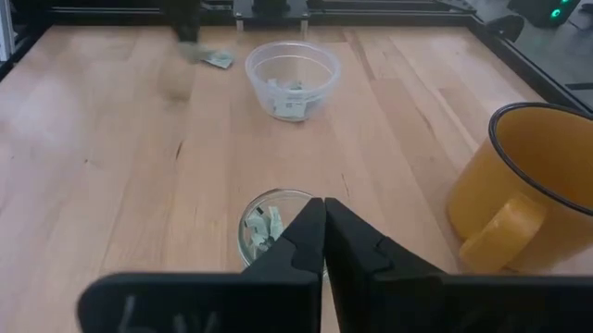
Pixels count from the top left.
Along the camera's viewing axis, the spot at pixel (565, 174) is 24.8 cm out.
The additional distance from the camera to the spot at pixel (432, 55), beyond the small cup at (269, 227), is 26.2 cm.
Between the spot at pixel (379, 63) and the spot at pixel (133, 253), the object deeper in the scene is the spot at pixel (379, 63).
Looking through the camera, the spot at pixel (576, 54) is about 239.4 cm away.
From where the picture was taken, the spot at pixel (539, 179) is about 25.9 cm away.
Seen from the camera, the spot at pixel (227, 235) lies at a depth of 24.6 cm.
